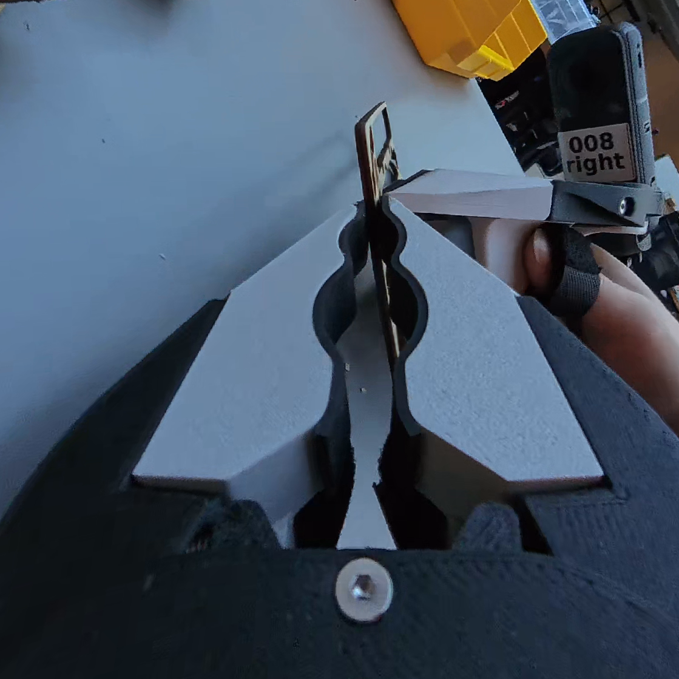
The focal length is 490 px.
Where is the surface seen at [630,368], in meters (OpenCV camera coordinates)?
(0.139, 0.011, 0.228)

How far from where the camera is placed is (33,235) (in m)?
0.116

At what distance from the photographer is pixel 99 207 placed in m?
0.129

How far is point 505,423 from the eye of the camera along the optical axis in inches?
2.88

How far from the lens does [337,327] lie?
0.105 meters

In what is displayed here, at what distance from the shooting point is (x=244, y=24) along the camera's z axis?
0.208m

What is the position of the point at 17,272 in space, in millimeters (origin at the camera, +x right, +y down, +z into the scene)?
(-69, -16, 111)

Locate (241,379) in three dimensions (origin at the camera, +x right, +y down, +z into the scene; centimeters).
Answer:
(-1.5, 0.5, 8.3)

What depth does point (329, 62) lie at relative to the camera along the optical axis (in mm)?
264

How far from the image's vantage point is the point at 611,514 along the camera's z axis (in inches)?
2.47

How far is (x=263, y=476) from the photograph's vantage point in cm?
7.2

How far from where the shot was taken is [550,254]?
184 mm

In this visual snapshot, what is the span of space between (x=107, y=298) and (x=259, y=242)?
0.061 m
